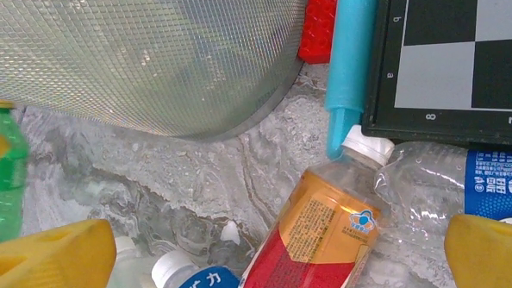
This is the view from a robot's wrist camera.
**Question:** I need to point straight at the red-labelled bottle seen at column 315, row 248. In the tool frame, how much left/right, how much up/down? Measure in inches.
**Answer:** 0.8 in right; 3.1 in down

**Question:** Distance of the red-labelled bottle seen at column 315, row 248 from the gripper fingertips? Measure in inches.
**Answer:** Around 4.1 in

